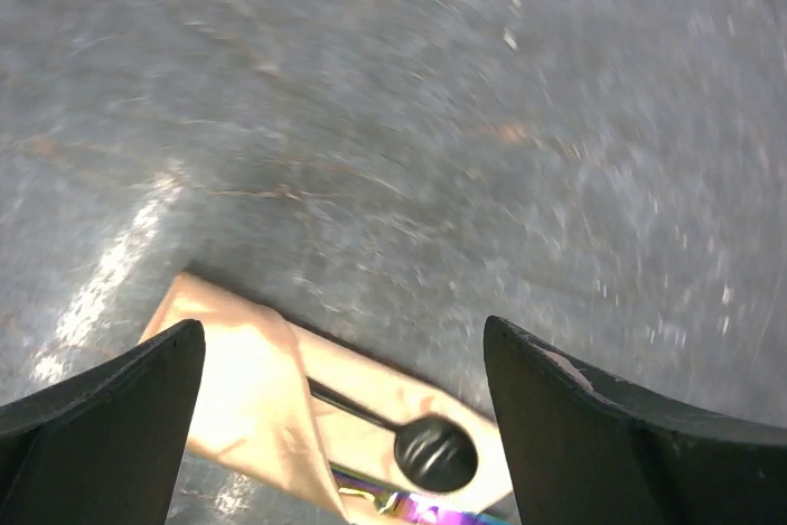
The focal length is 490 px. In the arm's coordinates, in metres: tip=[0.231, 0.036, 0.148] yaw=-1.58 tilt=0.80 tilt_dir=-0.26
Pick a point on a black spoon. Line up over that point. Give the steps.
Black spoon: pixel (433, 448)
Where the gripper would land: (283, 275)
Gap right in the image ~ 0.090 m
Gap up in the image ~ -0.111 m
Image right, in the arm's axes = (cos(yaw), sin(yaw)) = (cos(-1.58), sin(-1.58)) = (-0.009, -1.000)
Image up, in the arm's axes = (-sin(yaw), cos(yaw)) = (1.000, -0.009)
Move = gap right * image right + gap up * image up = 0.090 * (-0.009, -1.000) + (-0.111) * (1.000, -0.009) = (-0.112, -0.089) m
New position = tip + move = (0.231, 0.036) + (-0.112, -0.089) = (0.119, -0.053) m
Length of the move = sqrt((-0.112)**2 + (-0.089)**2) = 0.143 m
Already lined up (within 0.02 m)? 0.143 >= 0.02, so no
